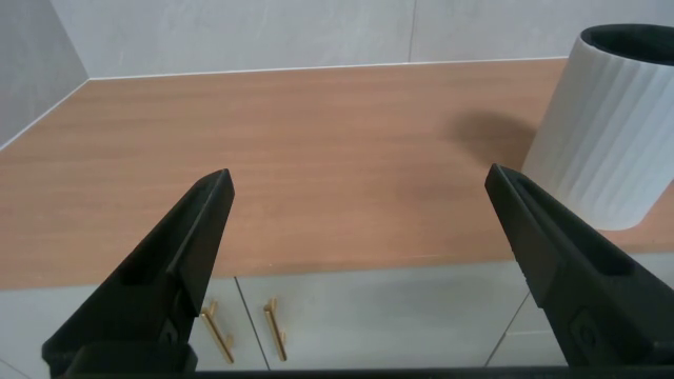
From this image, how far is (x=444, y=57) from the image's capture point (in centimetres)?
85.9

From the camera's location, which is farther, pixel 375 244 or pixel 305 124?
pixel 305 124

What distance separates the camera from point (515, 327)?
0.572m

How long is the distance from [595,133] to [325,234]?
32.7cm

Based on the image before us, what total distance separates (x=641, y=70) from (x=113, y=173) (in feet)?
2.235

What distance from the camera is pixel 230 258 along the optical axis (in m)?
0.401

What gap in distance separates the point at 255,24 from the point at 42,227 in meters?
0.576

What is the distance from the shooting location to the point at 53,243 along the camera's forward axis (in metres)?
0.423

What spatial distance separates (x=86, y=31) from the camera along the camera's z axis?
750mm

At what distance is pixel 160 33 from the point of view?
76.6cm

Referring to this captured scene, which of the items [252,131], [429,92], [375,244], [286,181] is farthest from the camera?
[429,92]

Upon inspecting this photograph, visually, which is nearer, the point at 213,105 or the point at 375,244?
the point at 375,244

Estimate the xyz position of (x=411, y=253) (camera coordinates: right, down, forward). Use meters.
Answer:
(0.090, 0.069, 0.407)

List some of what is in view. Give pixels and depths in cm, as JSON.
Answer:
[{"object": "holder", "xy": [617, 125], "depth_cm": 35.3}]

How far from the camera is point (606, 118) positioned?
0.357m

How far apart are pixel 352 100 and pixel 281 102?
0.147m

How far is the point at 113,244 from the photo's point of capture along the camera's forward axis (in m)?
0.421

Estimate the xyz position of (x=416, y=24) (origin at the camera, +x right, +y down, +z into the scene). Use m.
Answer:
(0.190, -0.400, 0.797)
